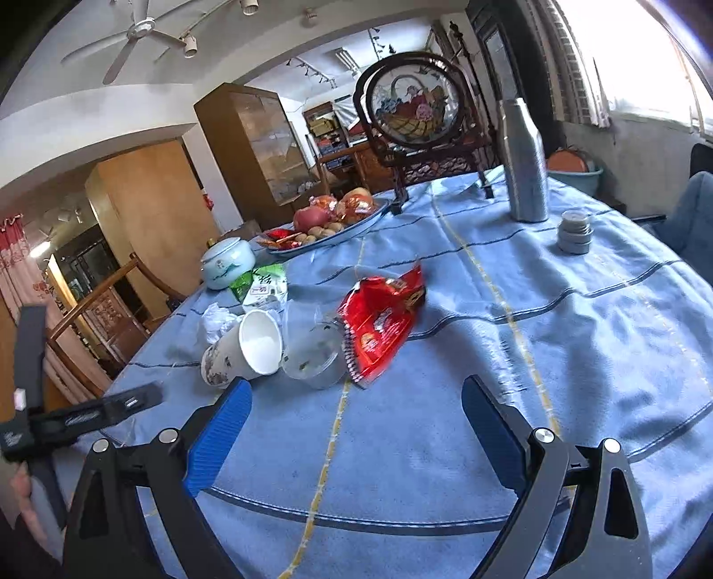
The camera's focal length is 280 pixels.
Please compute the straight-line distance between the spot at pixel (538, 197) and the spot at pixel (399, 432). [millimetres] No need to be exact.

375

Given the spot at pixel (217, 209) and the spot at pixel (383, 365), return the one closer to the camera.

spot at pixel (383, 365)

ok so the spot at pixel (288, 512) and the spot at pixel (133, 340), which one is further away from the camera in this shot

spot at pixel (133, 340)

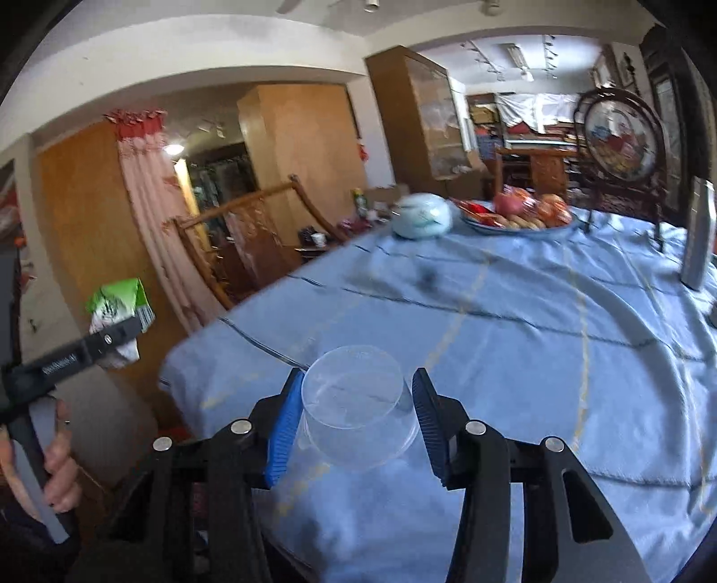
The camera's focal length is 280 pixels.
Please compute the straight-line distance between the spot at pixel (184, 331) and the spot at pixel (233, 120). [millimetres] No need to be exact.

2598

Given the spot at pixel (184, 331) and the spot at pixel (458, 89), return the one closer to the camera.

spot at pixel (184, 331)

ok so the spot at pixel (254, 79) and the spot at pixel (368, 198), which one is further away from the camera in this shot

spot at pixel (368, 198)

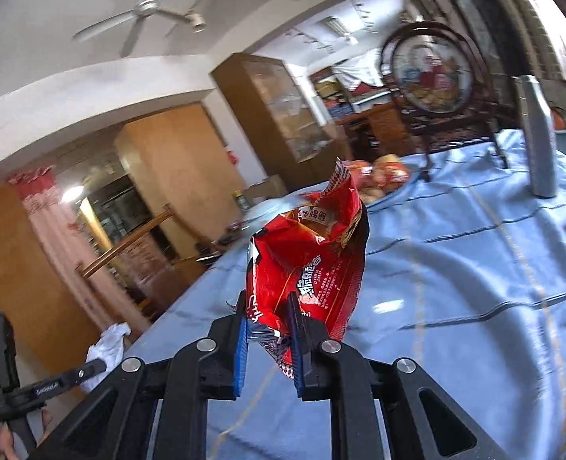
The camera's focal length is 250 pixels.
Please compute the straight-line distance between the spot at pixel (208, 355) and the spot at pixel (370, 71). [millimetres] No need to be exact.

5345

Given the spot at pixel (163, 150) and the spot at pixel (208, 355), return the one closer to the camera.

spot at pixel (208, 355)

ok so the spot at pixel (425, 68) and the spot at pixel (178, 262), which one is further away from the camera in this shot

spot at pixel (178, 262)

